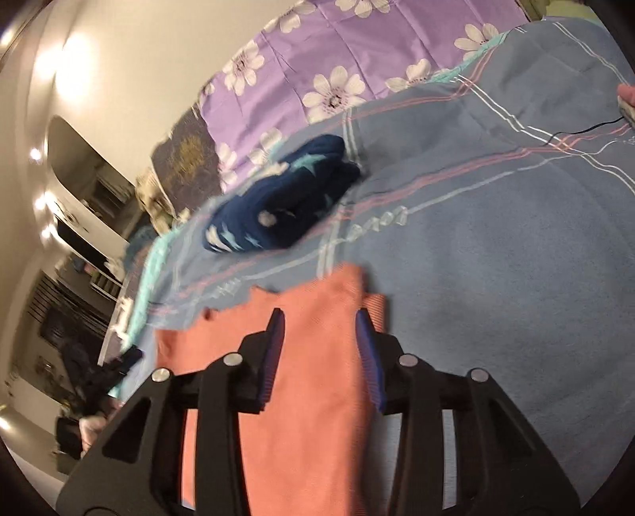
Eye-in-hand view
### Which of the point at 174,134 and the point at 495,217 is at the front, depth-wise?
The point at 495,217.

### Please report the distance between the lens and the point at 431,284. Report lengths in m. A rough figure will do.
0.17 meters.

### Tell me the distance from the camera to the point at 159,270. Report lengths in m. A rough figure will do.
0.71 meters.

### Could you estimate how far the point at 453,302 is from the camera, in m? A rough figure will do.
0.15 meters.

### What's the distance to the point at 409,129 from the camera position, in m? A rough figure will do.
0.41 meters.

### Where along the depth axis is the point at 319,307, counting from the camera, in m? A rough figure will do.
0.19 meters.

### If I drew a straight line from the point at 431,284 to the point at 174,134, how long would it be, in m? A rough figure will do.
1.42 meters.

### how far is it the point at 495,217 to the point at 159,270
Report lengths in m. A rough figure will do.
0.89 meters.

